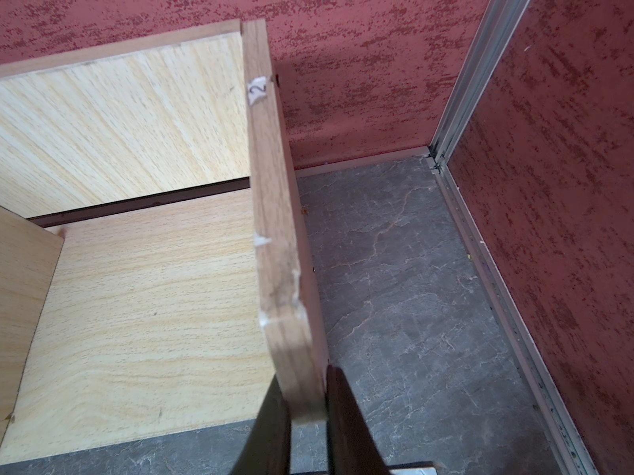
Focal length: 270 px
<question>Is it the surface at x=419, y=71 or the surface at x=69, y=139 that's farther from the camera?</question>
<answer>Checking the surface at x=419, y=71 against the surface at x=69, y=139, the farther from the camera turns out to be the surface at x=419, y=71.</answer>
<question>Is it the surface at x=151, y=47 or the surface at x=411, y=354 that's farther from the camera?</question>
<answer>Checking the surface at x=151, y=47 against the surface at x=411, y=354, the farther from the camera turns out to be the surface at x=411, y=354.</answer>
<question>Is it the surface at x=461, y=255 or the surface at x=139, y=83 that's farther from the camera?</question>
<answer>Checking the surface at x=461, y=255 against the surface at x=139, y=83, the farther from the camera turns out to be the surface at x=461, y=255.</answer>
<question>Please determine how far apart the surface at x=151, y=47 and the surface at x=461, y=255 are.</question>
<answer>distance from the surface at x=151, y=47 to the surface at x=461, y=255 is roughly 46.9cm</answer>
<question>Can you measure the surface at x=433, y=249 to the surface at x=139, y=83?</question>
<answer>The estimated distance from the surface at x=139, y=83 to the surface at x=433, y=249 is 44.4cm.</answer>
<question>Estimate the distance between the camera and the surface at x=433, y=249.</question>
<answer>Relative to the camera, the surface at x=433, y=249 sits at a depth of 45.6cm.</answer>
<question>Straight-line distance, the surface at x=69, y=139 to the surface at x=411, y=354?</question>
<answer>The actual distance between the surface at x=69, y=139 and the surface at x=411, y=354 is close to 42.3cm.</answer>
